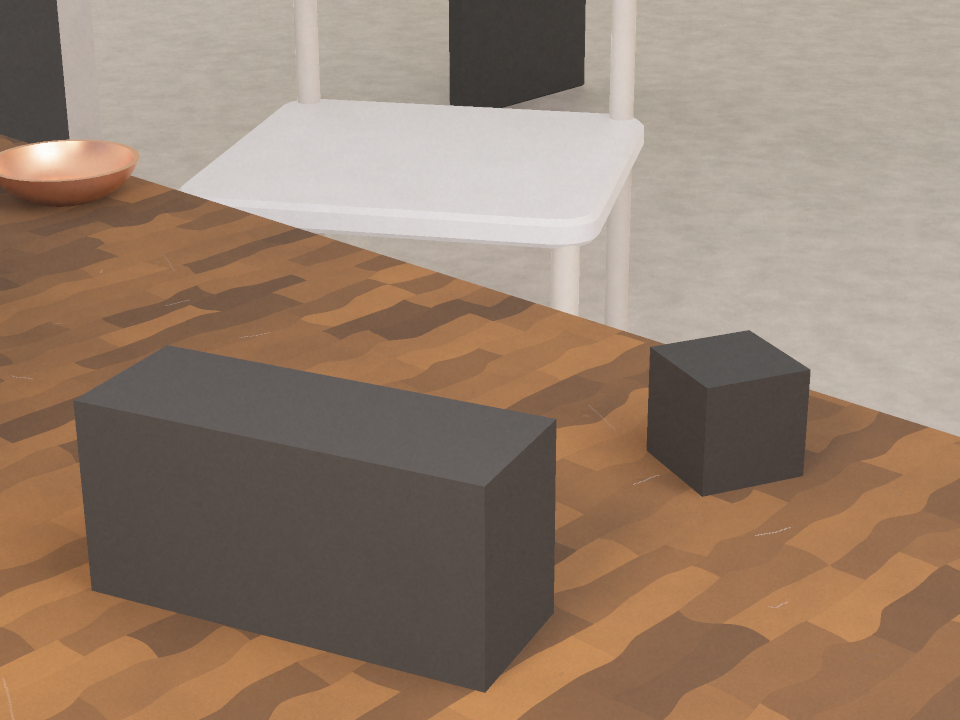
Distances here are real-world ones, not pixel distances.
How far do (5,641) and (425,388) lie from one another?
0.220 m

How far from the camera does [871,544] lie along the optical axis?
0.582m

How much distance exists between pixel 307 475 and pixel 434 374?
0.701 ft

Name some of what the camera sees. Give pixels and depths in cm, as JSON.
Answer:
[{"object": "bowl", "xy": [66, 166], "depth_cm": 95.5}]

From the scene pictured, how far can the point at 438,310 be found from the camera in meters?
0.778

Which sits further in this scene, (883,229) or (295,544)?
(883,229)

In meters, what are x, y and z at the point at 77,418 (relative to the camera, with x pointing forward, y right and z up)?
(0.533, -0.118, -0.017)

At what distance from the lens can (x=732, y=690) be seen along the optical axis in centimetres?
50.3

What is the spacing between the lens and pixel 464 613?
496mm

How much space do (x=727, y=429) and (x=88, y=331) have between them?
29.0cm

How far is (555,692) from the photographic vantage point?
0.503m

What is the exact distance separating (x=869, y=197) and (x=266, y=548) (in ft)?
9.740

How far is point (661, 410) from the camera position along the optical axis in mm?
631

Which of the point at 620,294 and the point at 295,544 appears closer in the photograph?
the point at 295,544

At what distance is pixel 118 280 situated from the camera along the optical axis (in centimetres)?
81.5

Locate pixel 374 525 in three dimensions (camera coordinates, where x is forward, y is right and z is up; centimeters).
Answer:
(49.9, -2.9, -4.6)

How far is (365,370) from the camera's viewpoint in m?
0.717
